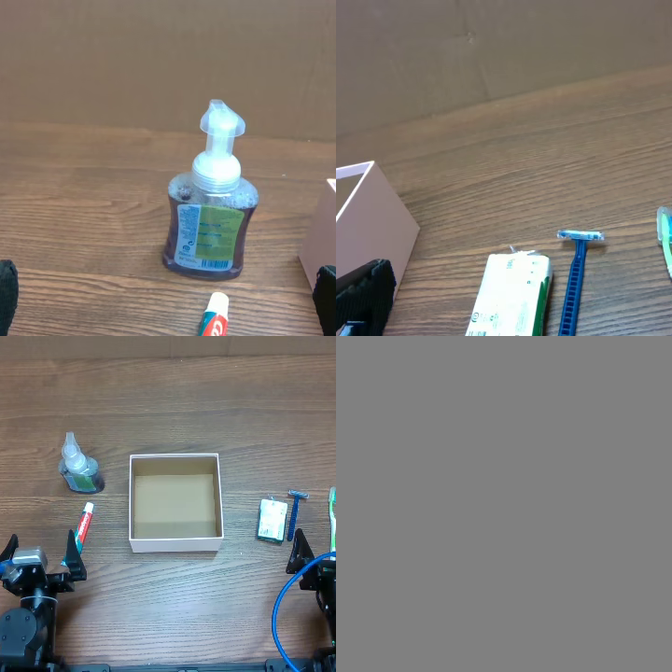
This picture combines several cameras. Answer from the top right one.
end effector to the blue razor @ (x=575, y=274) axial (centimeters)	12.6
required lateral move for the blue razor @ (x=575, y=274)	right
the green toothbrush @ (x=669, y=241) side-to-side offset (centimeters; positive means right)	+12.0
